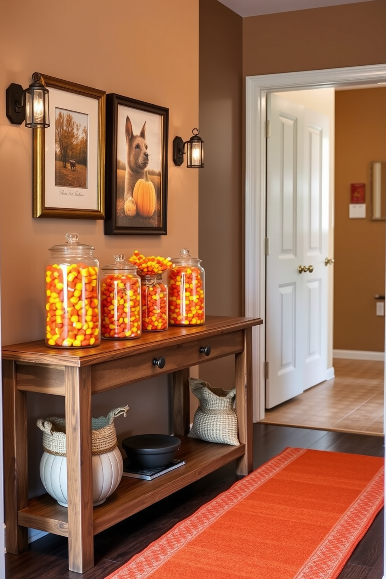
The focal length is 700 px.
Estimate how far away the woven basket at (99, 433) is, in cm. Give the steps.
Opposite edges: (36, 424), (128, 410)
True size ≈ 33.6 cm
Size in the image = √((128 - 36)² + (424 - 410)²) = 93 px
Depth = focal length · true size / size in the image = 700 · 33.6 / 93 = 252.9 cm
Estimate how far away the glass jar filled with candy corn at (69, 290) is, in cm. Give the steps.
Opposite edges: (72, 233), (72, 348)
True size ≈ 40.1 cm
Size in the image = 348 - 233 = 115 px
Depth = focal length · true size / size in the image = 700 · 40.1 / 115 = 244.1 cm
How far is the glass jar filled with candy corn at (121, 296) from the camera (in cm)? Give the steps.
Opposite edges: (120, 254), (120, 339)
True size ≈ 32.6 cm
Size in the image = 339 - 254 = 85 px
Depth = focal length · true size / size in the image = 700 · 32.6 / 85 = 268.5 cm
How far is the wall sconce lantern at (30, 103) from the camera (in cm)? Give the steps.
Opposite edges: (35, 72), (35, 128)
True size ≈ 19.6 cm
Size in the image = 128 - 72 = 56 px
Depth = focal length · true size / size in the image = 700 · 19.6 / 56 = 245.0 cm
